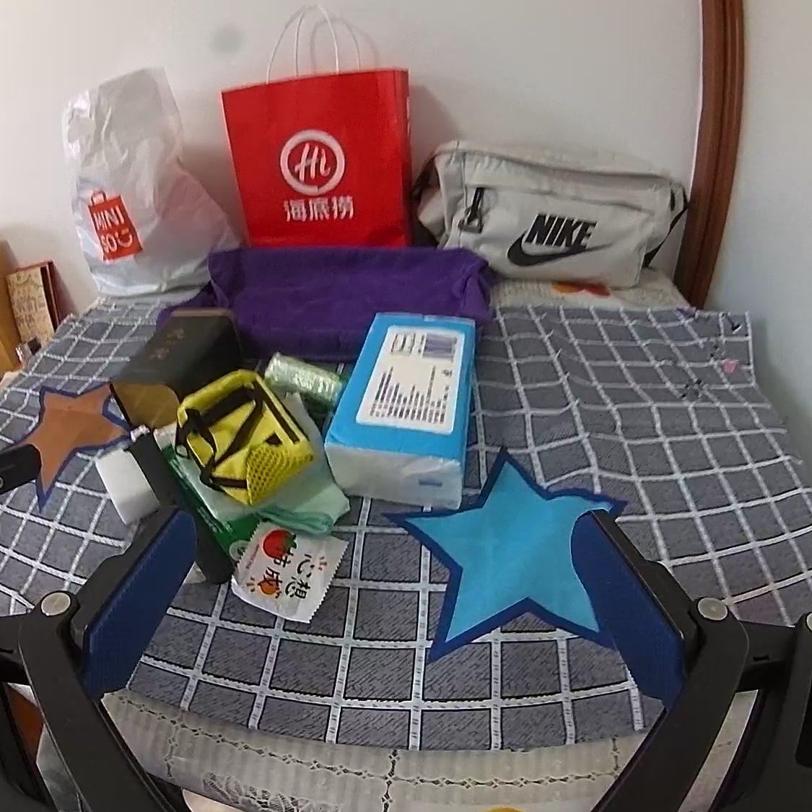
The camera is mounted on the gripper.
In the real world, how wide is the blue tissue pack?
0.090m
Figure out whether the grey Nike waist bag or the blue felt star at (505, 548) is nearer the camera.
The blue felt star
